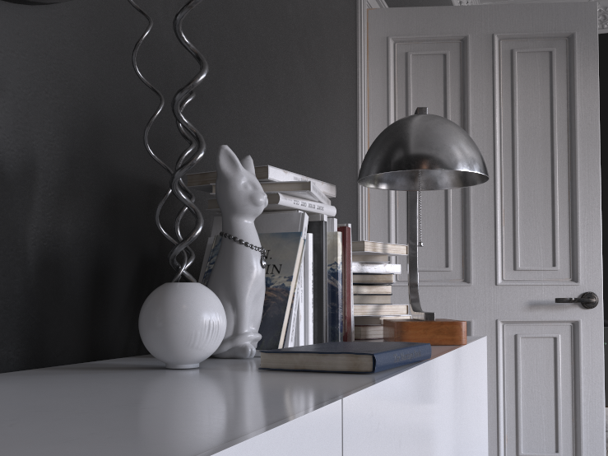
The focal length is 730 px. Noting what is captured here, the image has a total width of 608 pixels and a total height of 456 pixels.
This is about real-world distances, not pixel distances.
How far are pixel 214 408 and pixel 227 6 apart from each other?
1596 millimetres

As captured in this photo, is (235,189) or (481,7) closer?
(235,189)

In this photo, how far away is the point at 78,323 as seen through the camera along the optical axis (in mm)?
1391

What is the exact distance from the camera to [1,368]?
3.93ft

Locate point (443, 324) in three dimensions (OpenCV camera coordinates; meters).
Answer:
(0.33, 0.23, 1.69)

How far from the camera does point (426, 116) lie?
5.84 ft

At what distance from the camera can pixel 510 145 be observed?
343 cm

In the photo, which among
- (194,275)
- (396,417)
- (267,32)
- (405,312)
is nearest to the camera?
(396,417)

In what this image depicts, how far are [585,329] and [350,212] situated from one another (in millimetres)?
1218

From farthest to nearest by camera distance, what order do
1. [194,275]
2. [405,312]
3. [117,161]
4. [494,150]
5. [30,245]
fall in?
[494,150] → [405,312] → [194,275] → [117,161] → [30,245]

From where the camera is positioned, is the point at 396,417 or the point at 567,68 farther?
the point at 567,68

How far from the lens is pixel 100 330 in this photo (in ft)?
4.77

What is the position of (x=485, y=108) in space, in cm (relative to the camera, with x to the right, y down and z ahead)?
(85, -56, 344)

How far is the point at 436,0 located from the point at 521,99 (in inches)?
92.5

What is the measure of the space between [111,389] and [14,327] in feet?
1.47

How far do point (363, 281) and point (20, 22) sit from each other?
1.12 m

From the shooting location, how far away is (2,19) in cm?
125

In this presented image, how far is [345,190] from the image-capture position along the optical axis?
10.2 feet

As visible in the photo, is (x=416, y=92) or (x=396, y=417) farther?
(x=416, y=92)

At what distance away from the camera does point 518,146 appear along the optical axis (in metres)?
3.43

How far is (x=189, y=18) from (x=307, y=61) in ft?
2.93

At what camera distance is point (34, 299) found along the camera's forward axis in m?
1.28

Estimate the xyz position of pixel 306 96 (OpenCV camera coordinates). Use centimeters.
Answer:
(1, -47, 268)
